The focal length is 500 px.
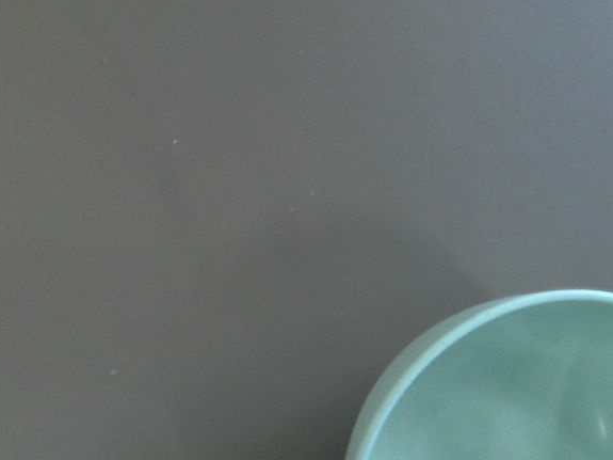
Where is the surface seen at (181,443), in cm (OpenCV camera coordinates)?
(-5.1, 8.8, 20.2)

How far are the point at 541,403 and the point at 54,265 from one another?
0.199 metres

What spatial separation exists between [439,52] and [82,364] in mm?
193

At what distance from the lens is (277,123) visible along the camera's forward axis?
0.660ft

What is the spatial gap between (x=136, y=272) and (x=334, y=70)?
0.373 feet

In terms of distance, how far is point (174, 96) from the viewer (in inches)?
7.81

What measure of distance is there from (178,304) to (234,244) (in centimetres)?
3.3

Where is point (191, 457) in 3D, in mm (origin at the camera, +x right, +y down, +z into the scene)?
(-47, 94, 202)

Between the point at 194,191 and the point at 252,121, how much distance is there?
3.7cm

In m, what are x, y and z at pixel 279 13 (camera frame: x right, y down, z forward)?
(-0.011, -0.086, 0.200)

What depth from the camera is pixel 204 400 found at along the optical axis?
0.202 metres

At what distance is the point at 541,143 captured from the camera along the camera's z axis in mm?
208

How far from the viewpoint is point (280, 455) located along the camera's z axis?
0.205m

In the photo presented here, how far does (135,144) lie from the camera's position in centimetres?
19.8

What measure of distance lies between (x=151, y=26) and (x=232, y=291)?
110 millimetres

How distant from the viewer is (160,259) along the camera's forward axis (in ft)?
0.655

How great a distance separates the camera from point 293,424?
20.5 centimetres

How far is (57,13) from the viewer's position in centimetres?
19.6
